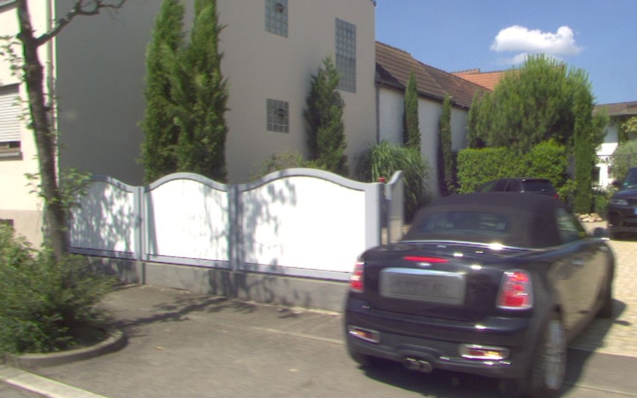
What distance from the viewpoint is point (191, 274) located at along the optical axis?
7938mm

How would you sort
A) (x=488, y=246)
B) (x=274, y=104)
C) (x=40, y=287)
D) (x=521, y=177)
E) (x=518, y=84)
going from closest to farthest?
(x=488, y=246) < (x=40, y=287) < (x=274, y=104) < (x=521, y=177) < (x=518, y=84)

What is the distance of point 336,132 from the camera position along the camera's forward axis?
14468mm

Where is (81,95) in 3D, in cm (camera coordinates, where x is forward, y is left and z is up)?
(1049, 420, 180)

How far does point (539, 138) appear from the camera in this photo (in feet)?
61.3

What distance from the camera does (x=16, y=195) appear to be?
36.6ft

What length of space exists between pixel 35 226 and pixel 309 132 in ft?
21.9

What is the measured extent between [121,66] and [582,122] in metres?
14.4

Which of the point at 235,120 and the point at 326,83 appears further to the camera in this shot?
the point at 326,83

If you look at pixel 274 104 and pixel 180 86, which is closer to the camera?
pixel 180 86

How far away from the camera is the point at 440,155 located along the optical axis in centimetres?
2011

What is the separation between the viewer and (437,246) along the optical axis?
3.92 meters

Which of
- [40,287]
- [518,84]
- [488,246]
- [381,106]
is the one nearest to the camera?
[488,246]

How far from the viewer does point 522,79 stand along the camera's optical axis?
66.2 feet

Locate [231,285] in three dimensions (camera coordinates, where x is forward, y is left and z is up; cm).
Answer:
(738, 111, -110)

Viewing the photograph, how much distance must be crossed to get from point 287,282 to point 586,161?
47.6 ft

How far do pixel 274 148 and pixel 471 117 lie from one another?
34.9 feet

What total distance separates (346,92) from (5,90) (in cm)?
833

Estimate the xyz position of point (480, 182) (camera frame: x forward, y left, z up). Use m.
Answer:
(19.53, -6.09, 0.59)

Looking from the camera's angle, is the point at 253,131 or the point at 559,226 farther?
the point at 253,131

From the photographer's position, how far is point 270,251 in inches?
279

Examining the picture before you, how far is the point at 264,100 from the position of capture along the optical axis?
13.7 m

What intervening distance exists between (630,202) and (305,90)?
8.65m
